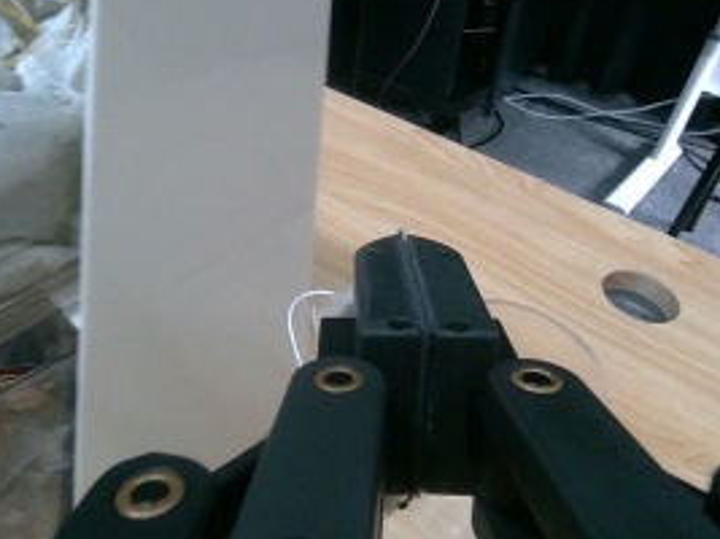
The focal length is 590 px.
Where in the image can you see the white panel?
column 208, row 195
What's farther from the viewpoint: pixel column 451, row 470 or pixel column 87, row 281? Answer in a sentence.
It's pixel column 87, row 281.
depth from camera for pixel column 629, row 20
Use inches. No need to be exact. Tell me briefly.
About 73 inches.
